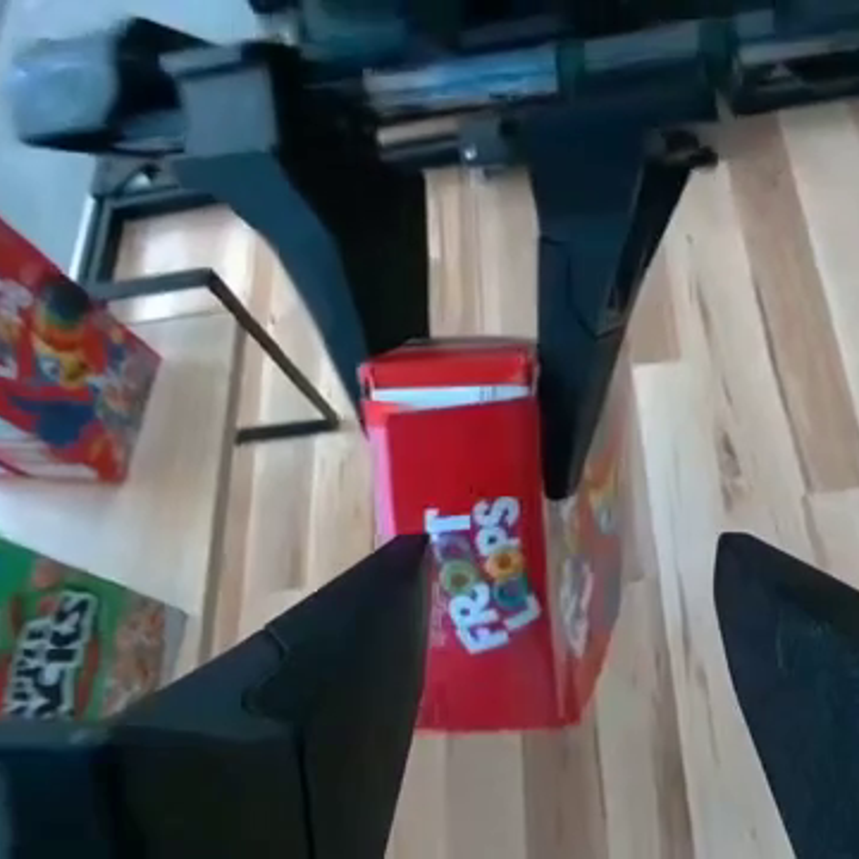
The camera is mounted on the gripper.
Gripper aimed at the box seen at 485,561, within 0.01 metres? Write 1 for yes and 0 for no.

0

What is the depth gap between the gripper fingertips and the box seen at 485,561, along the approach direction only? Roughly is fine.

3 centimetres

